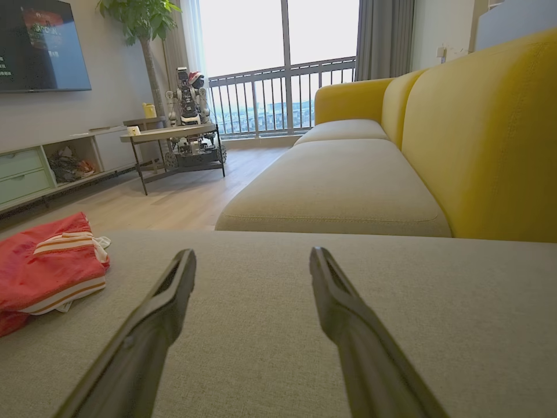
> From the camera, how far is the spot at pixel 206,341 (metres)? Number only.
0.27
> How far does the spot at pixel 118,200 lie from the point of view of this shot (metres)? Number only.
2.19
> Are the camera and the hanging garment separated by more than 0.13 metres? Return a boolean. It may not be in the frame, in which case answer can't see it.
can't see it
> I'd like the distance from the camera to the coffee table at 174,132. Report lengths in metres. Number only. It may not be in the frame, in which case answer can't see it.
2.15
